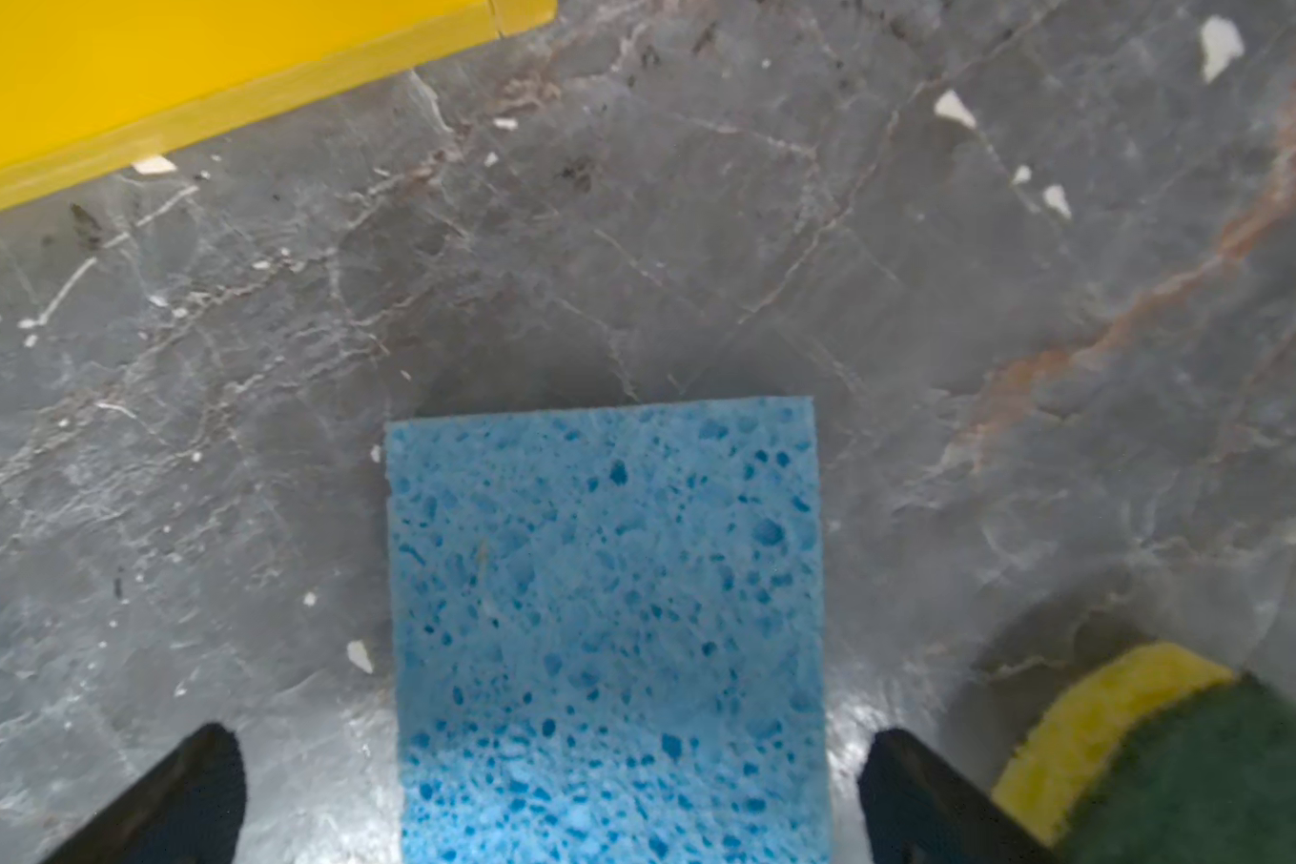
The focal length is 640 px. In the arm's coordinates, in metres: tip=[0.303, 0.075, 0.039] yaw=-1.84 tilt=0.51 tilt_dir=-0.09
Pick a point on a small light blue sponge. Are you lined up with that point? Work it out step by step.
Small light blue sponge: at (606, 542)
Going straight down, the gripper lands at: (558, 705)
Gap right in the picture ≈ 0.008 m
Gap up in the picture ≈ 0.026 m
Picture right, in the arm's axes = (cos(yaw), sin(yaw)) = (cos(-1.84), sin(-1.84)) = (-0.266, -0.964)
Picture up, in the arm's axes = (-sin(yaw), cos(yaw)) = (0.964, -0.266)
Move = gap right * picture right + gap up * picture up = 0.008 * (-0.266, -0.964) + 0.026 * (0.964, -0.266) = (0.023, -0.015) m
Goal = tip + move = (0.303, 0.075) + (0.023, -0.015) = (0.326, 0.060) m
Distance to move = sqrt(0.023^2 + (-0.015)^2) = 0.027 m
Lined up (within 0.02 m)? 0.027 >= 0.02, so no
